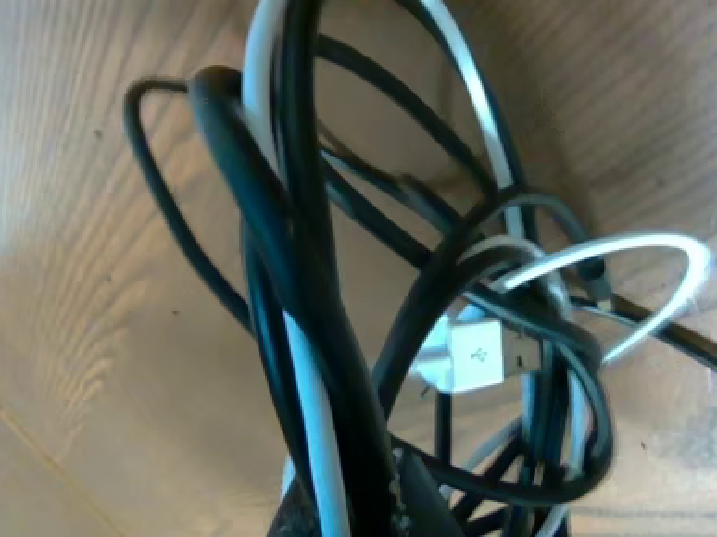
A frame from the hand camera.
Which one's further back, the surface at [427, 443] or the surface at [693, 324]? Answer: The surface at [427, 443].
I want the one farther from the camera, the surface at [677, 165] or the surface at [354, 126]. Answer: The surface at [354, 126].
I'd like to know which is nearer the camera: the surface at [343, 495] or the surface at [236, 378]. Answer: The surface at [343, 495].
